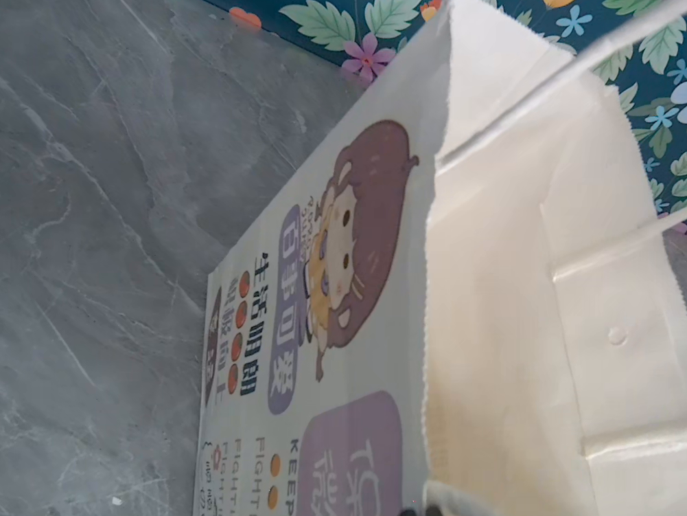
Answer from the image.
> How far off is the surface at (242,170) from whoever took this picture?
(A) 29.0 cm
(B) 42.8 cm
B
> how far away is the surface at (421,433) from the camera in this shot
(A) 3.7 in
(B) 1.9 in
A
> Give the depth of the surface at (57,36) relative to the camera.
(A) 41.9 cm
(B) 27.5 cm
A
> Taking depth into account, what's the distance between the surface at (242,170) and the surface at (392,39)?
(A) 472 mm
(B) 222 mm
B
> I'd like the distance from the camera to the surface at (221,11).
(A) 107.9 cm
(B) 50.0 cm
B
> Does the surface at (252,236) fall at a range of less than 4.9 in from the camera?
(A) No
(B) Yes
A
